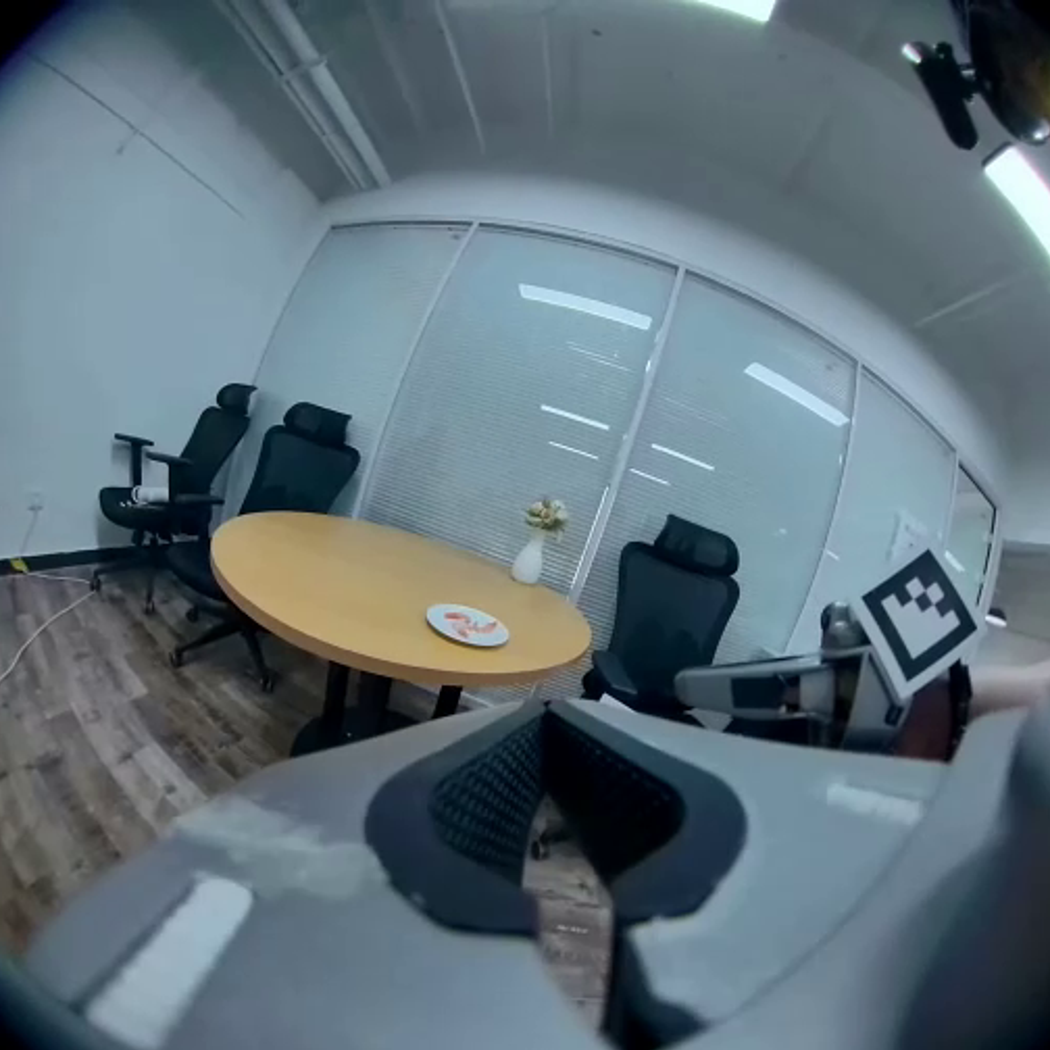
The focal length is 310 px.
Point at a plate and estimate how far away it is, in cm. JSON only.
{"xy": [459, 623], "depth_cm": 54.4}
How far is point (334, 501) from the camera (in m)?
1.279
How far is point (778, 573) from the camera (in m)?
1.196
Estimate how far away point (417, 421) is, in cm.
133.7
